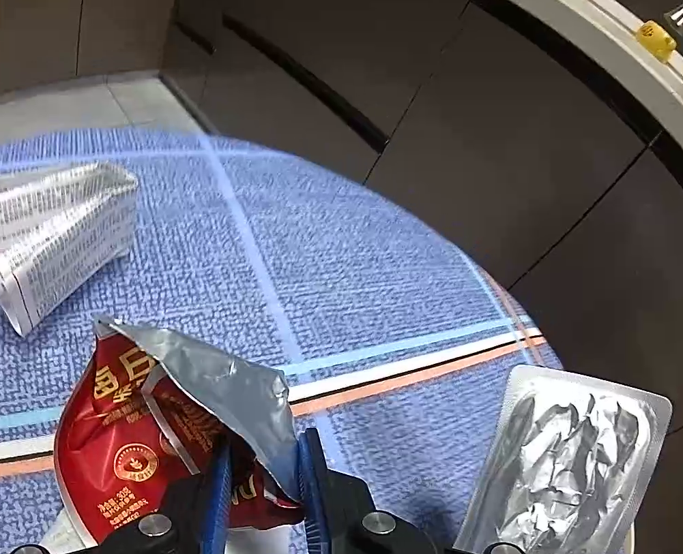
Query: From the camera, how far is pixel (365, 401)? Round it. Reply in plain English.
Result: Relative to the camera, pixel (365, 401) sits at a depth of 18 cm.
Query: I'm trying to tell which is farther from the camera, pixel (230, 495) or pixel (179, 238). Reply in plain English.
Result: In this photo, of pixel (230, 495) and pixel (179, 238), the more distant one is pixel (179, 238).
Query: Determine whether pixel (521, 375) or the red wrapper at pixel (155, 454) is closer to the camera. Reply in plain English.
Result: Of pixel (521, 375) and the red wrapper at pixel (155, 454), the lower depth value goes to the red wrapper at pixel (155, 454).
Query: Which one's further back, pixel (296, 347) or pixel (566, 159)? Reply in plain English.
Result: In this photo, of pixel (296, 347) and pixel (566, 159), the more distant one is pixel (566, 159).
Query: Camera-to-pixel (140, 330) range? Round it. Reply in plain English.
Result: The image puts pixel (140, 330) at a depth of 10 cm.
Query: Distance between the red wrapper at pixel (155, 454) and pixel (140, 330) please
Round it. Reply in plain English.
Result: The real-world distance between the red wrapper at pixel (155, 454) and pixel (140, 330) is approximately 4 cm.
